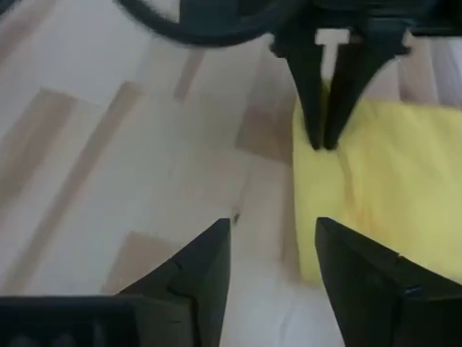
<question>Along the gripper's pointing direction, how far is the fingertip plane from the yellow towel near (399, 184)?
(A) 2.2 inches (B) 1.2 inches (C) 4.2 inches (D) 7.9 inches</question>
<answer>(C)</answer>
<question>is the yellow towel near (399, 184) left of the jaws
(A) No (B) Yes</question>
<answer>(A)</answer>
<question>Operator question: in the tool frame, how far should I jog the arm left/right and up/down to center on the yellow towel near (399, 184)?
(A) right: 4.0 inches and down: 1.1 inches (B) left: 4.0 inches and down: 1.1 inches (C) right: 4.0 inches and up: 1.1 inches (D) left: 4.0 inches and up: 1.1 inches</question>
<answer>(A)</answer>
